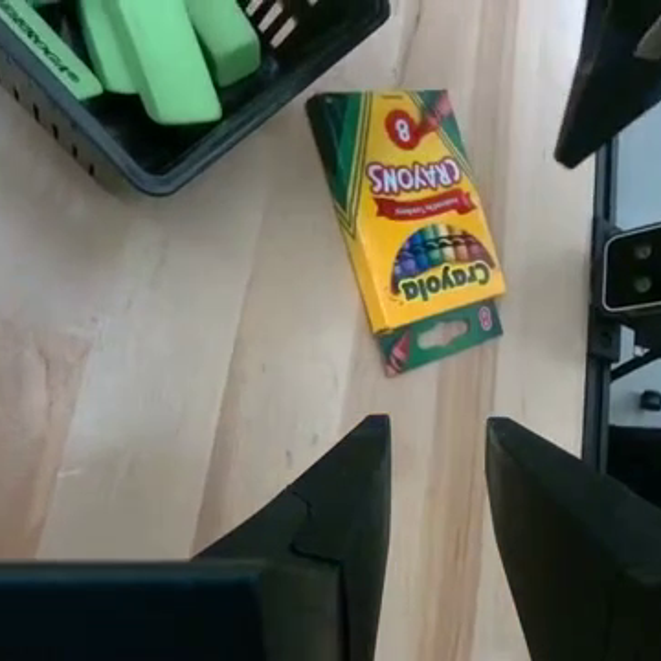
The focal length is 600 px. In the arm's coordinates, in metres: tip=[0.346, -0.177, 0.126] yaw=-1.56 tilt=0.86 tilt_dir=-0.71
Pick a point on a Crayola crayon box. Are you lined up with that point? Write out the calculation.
Crayola crayon box: at (410, 217)
Going straight down, the gripper lands at: (210, 462)
Error right in the picture ≈ 0.070 m
Error up in the picture ≈ 0.100 m
Picture right, in the arm's axes = (cos(yaw), sin(yaw)) = (cos(-1.56), sin(-1.56)) = (0.011, -1.000)
Picture up, in the arm's axes = (-sin(yaw), cos(yaw)) = (1.000, 0.011)
Move = error right * picture right + error up * picture up = 0.070 * (0.011, -1.000) + 0.100 * (1.000, 0.011) = (0.101, -0.069) m
New position = tip + move = (0.346, -0.177) + (0.101, -0.069) = (0.447, -0.246) m
Length of the move = sqrt(0.101^2 + (-0.069)^2) = 0.122 m
Lined up (within 0.02 m)? 0.122 >= 0.02, so no
